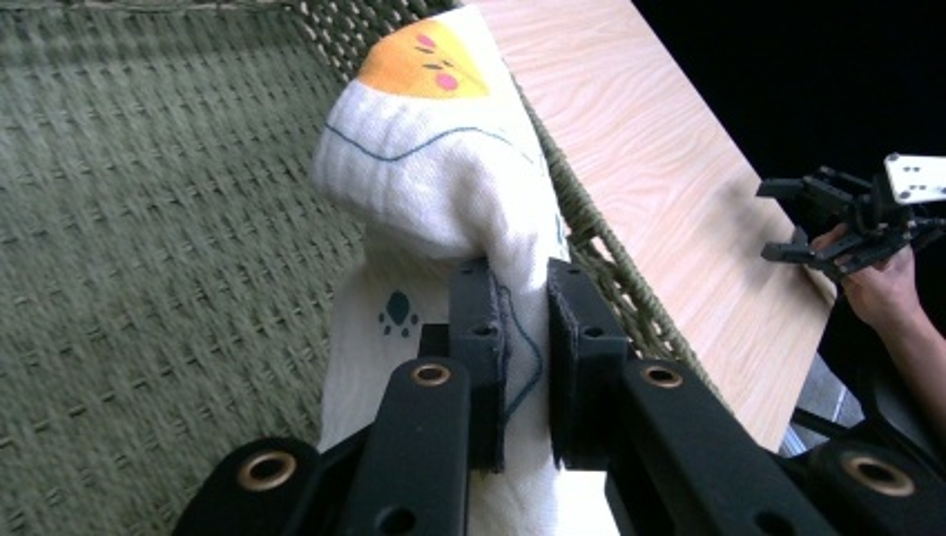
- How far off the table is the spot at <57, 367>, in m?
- 0.000 m
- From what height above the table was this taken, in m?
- 0.241 m
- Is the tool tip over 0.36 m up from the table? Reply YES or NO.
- NO
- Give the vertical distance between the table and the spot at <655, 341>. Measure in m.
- 0.107 m
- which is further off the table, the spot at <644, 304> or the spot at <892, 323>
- The spot at <644, 304>
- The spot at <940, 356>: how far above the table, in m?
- 0.074 m
